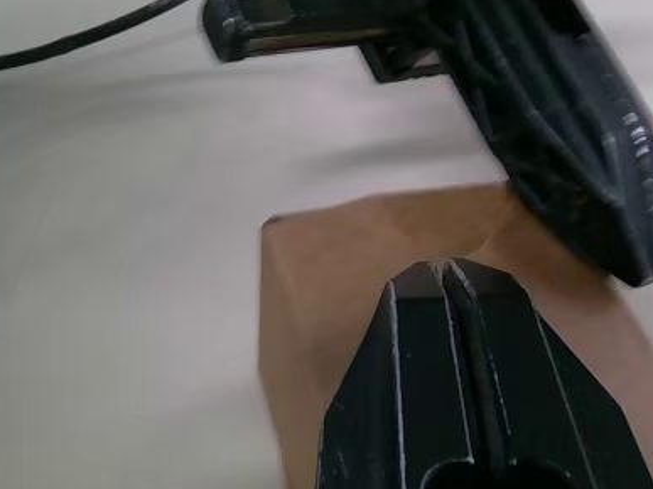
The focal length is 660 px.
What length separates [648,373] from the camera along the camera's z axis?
106 mm

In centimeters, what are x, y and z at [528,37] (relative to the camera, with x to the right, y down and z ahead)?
(4.1, -4.2, 13.2)

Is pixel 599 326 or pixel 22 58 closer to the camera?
pixel 599 326

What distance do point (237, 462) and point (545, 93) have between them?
0.111 m

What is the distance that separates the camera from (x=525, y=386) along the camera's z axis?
64 millimetres

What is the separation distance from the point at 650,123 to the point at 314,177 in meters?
0.113

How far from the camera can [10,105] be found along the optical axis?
23.5 centimetres

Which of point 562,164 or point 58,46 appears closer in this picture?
point 562,164

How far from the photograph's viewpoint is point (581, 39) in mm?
132

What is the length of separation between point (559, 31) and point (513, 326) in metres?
0.086

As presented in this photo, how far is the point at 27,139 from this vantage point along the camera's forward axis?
22.6 centimetres

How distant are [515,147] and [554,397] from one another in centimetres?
7.9

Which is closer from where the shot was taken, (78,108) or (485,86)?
(485,86)

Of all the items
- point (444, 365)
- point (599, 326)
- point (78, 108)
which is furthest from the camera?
point (78, 108)

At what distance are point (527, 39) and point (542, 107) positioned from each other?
0.016 metres

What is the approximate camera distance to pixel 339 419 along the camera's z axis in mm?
67

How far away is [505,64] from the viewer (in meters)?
0.131

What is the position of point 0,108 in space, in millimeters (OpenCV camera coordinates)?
(-111, -46, 234)

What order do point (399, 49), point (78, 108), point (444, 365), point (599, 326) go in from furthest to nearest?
point (78, 108), point (399, 49), point (599, 326), point (444, 365)

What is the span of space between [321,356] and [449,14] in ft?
0.260

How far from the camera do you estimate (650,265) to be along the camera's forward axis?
119mm

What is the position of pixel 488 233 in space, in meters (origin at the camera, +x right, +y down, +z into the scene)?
(0.030, -0.002, 0.122)

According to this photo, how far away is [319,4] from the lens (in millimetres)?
133
